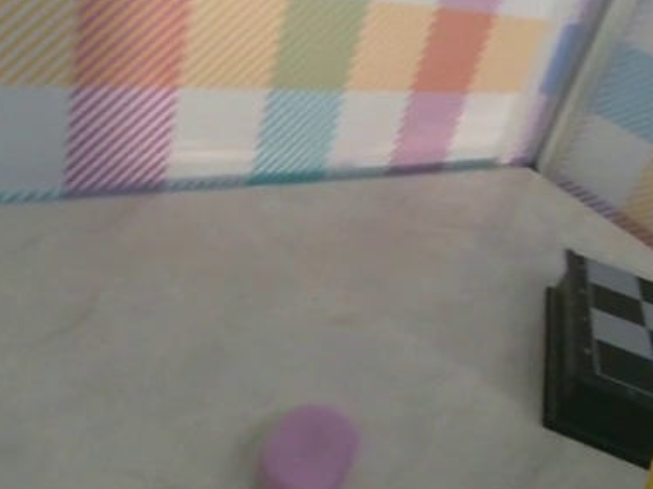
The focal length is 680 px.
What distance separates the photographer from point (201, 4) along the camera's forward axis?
522 mm

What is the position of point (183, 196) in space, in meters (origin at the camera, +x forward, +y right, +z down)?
(0.564, -0.120, -0.041)

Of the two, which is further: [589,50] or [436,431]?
[589,50]

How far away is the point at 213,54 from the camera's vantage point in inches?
21.69

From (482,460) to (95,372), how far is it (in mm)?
225

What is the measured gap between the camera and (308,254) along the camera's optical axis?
0.536 m

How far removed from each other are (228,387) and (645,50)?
0.654 m

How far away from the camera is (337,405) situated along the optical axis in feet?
1.321

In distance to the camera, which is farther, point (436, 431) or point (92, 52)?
point (92, 52)

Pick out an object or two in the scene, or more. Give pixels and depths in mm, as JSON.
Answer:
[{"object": "pale purple case", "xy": [308, 458], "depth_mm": 329}]

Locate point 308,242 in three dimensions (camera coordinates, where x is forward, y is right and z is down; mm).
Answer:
(552, -15, -2)

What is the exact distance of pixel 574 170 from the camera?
876 millimetres

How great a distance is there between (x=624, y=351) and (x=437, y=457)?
15.8 cm

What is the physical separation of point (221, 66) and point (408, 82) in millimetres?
220

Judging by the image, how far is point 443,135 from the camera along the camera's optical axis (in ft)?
2.540

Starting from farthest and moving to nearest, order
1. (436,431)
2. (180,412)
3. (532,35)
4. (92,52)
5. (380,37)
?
(532,35)
(380,37)
(92,52)
(436,431)
(180,412)

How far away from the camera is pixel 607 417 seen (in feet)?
1.384

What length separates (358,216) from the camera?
61.3cm
